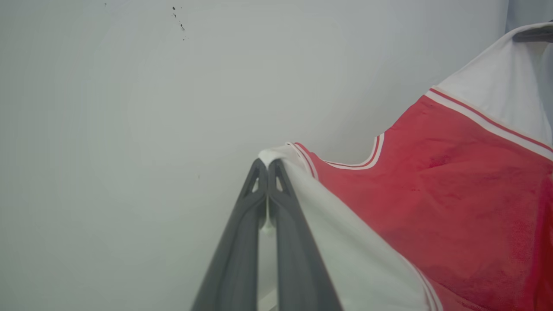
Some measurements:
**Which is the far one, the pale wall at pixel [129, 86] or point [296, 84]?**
point [296, 84]

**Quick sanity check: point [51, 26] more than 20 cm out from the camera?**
yes

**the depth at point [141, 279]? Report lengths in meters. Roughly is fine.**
0.43

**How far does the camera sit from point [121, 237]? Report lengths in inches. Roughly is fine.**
15

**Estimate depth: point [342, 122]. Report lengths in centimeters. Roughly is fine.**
50

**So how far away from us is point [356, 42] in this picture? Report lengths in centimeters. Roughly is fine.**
45

